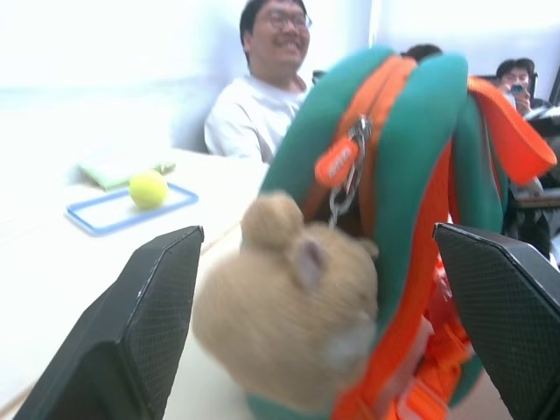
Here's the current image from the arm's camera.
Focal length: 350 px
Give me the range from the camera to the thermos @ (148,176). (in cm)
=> I don't see the thermos anywhere in the frame.
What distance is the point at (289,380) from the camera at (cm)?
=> 11.5 centimeters.
